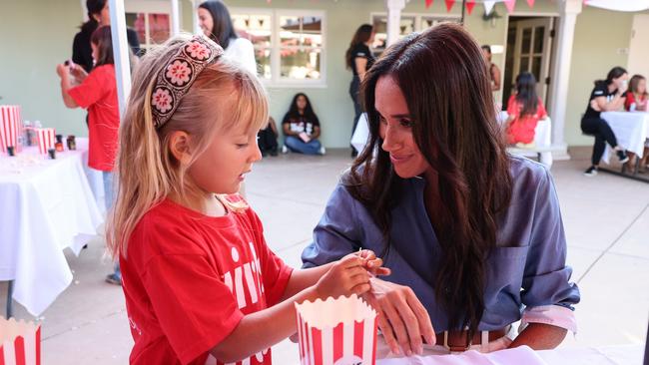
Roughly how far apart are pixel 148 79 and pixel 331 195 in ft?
2.05

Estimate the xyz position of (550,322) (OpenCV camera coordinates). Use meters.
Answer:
(0.57, 0.36, 1.27)

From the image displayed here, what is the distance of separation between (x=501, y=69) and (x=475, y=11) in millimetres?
1184

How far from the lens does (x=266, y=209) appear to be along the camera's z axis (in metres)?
5.16

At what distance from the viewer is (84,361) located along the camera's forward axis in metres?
2.47

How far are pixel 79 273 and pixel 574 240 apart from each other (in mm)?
3993

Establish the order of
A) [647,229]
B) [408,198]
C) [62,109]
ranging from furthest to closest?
[62,109] → [647,229] → [408,198]

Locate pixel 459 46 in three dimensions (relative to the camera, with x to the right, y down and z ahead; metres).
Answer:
(0.32, -0.32, 1.19)

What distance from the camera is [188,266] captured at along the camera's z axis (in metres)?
0.92

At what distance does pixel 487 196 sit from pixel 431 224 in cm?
16

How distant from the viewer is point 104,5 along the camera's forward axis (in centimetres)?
371

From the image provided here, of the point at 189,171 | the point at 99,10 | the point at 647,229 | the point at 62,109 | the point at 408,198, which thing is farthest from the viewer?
the point at 62,109

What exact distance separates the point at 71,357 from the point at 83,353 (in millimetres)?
56

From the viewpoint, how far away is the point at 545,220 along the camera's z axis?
4.25ft

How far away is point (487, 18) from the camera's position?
9188 mm

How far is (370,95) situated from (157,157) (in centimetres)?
61

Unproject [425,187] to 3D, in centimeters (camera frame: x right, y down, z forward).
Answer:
(28, 2, 138)

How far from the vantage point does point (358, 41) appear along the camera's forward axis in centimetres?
779

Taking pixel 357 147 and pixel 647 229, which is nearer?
pixel 647 229

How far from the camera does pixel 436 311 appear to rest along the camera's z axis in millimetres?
1288

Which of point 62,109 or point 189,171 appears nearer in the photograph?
point 189,171

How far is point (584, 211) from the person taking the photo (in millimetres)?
5297
